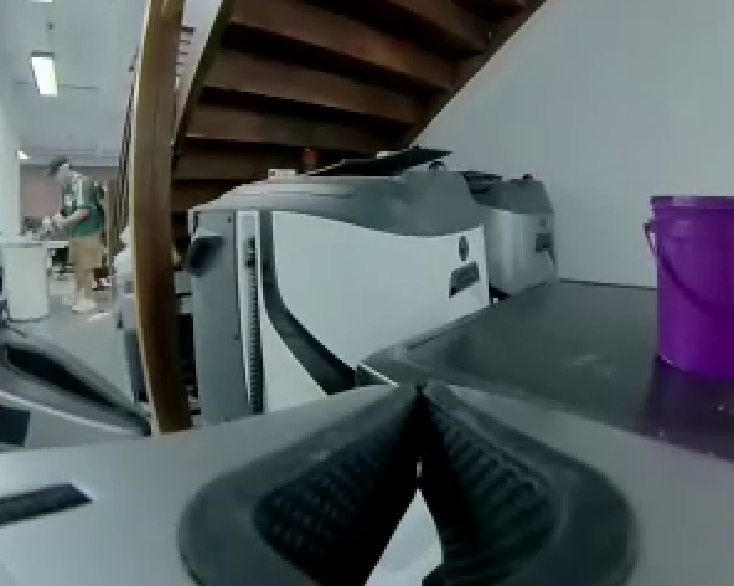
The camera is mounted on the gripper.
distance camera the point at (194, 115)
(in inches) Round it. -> 54 inches
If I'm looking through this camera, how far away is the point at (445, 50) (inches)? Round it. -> 60 inches
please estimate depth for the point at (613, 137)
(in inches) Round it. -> 48 inches
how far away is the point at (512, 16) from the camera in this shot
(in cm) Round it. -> 134 centimetres
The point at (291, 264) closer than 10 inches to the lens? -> no
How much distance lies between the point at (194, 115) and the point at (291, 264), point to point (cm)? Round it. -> 111 centimetres
